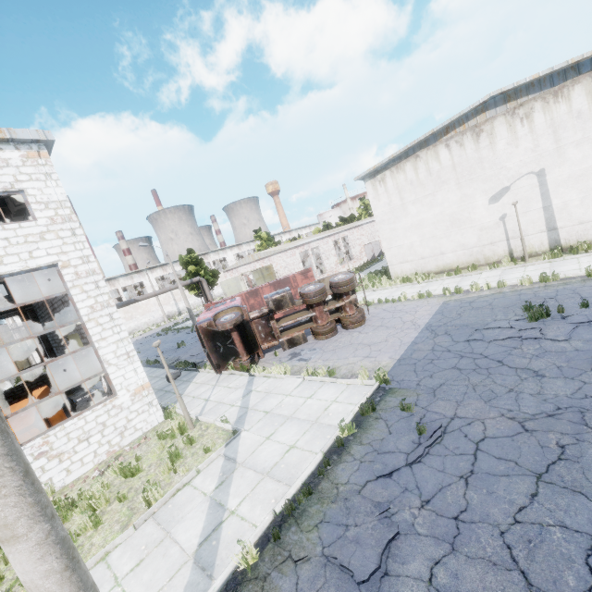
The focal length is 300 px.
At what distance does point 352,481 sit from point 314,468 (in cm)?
98

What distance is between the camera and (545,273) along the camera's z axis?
1249 cm

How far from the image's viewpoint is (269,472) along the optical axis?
7.02m

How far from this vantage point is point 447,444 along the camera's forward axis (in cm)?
608

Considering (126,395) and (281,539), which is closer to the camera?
(281,539)

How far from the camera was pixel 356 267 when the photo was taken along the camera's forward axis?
113ft

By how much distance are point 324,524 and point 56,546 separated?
4069 mm

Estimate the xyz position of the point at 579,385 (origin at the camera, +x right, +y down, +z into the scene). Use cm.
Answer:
(617, 194, 644)

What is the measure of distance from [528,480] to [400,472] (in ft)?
6.75

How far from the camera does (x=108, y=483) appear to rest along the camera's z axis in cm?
884

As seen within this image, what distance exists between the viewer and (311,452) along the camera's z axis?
7195 mm

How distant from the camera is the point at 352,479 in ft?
19.7

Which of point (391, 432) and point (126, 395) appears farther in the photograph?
point (126, 395)

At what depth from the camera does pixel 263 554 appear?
16.8ft

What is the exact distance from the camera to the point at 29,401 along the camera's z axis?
11.6m

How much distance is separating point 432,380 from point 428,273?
13.9m

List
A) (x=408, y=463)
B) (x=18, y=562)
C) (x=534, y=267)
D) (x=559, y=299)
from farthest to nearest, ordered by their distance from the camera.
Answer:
(x=534, y=267) > (x=559, y=299) > (x=408, y=463) > (x=18, y=562)

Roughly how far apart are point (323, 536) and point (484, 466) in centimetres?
311

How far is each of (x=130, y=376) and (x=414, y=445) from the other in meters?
10.1

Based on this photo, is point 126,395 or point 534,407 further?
point 126,395

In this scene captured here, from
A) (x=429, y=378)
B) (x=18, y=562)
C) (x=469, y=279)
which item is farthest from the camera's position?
(x=469, y=279)

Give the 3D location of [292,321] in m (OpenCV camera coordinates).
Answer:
(-0.16, 1.28, 14.88)

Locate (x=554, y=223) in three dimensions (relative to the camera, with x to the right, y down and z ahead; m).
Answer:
(13.70, -3.85, 15.68)
